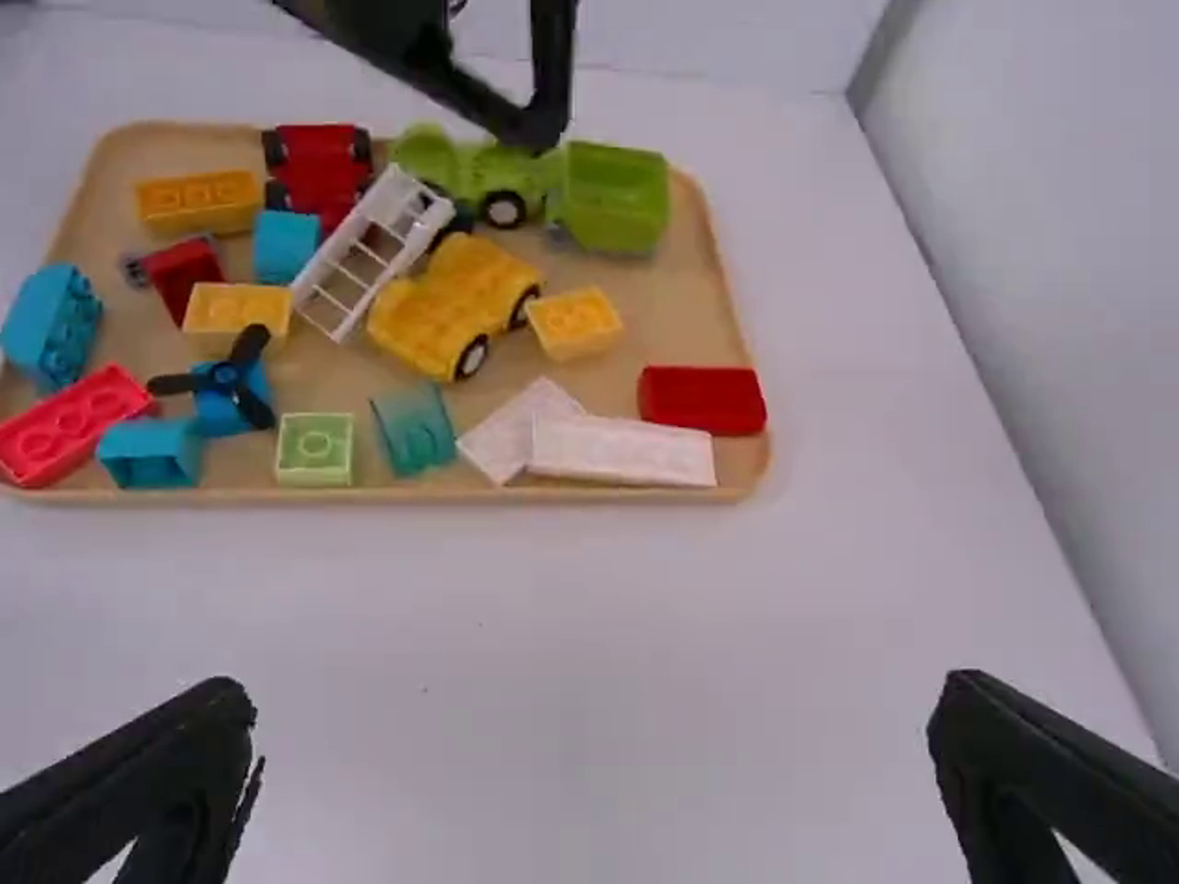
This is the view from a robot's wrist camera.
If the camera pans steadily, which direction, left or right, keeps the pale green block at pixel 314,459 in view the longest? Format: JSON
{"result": "left"}
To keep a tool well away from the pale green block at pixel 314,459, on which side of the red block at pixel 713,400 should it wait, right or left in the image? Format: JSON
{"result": "right"}
